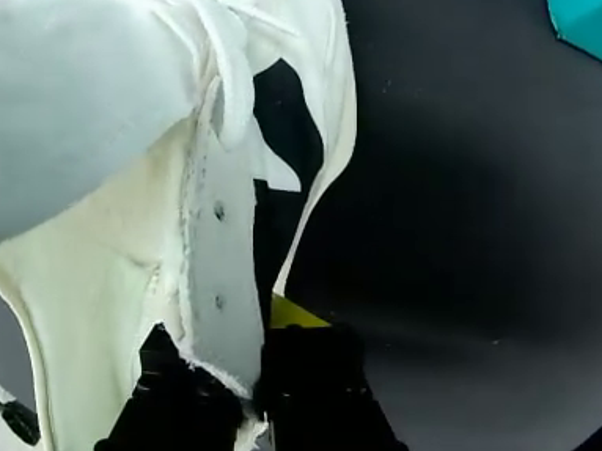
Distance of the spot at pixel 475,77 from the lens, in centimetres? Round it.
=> 15 centimetres
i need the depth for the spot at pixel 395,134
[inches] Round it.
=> 6 inches
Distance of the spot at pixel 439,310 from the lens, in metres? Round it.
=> 0.17 metres
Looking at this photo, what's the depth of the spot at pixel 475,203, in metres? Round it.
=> 0.16 metres
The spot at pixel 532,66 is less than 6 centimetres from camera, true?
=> no
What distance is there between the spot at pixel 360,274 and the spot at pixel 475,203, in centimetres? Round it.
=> 7 centimetres
